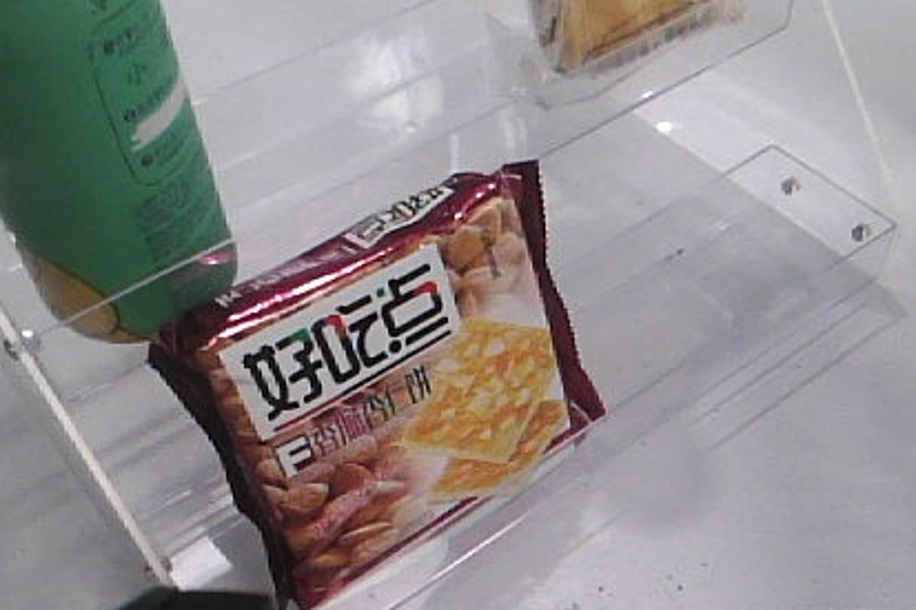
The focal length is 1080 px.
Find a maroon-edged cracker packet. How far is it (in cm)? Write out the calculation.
Pixel: (384, 380)
Opposite edges: (227, 472), (555, 290)
Span in pixels = sqrt((555 - 227)^2 + (472 - 290)^2) = 375 px
Actual span ≈ 13.4 cm
Distance = focal length * actual span / span in pixels = 1080 * 13.4 / 375 = 38.6 cm
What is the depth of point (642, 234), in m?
0.546
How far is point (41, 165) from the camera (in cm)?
30.9
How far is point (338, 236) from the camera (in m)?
0.371
